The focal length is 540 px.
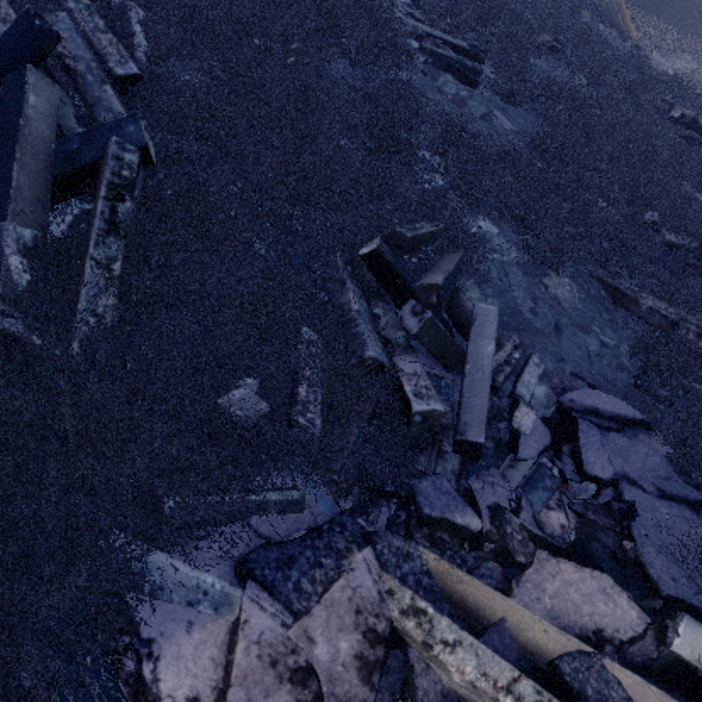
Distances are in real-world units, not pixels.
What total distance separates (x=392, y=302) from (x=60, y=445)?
263 cm

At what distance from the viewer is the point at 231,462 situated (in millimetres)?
2618

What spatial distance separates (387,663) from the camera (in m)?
2.38

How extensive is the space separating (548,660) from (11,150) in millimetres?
3851

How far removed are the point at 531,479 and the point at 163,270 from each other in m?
2.79

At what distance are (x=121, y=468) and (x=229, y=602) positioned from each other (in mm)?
759

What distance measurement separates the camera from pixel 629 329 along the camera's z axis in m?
5.97

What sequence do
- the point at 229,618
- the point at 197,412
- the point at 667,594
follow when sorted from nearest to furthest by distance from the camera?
the point at 229,618
the point at 197,412
the point at 667,594

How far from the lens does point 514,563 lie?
121 inches

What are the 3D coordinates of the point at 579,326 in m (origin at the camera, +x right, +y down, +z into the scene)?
(2.25, -0.20, 5.50)

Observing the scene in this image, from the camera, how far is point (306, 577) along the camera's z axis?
248cm

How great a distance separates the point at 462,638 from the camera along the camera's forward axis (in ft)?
7.87

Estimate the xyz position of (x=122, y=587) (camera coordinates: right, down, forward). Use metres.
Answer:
(-0.89, 0.92, 1.98)

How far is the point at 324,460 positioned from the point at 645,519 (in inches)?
95.2

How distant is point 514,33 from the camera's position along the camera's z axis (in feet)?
34.4

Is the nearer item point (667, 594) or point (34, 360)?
point (34, 360)

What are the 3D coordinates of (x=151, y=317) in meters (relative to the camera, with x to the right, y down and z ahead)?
(-1.07, -0.16, 2.94)

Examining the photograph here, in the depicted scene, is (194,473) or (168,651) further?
(194,473)

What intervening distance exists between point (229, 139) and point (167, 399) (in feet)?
8.79

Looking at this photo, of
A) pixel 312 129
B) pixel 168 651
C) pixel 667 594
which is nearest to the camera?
pixel 168 651

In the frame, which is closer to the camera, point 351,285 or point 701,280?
point 351,285

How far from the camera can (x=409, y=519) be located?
2.97m

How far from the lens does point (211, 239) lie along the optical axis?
357 cm
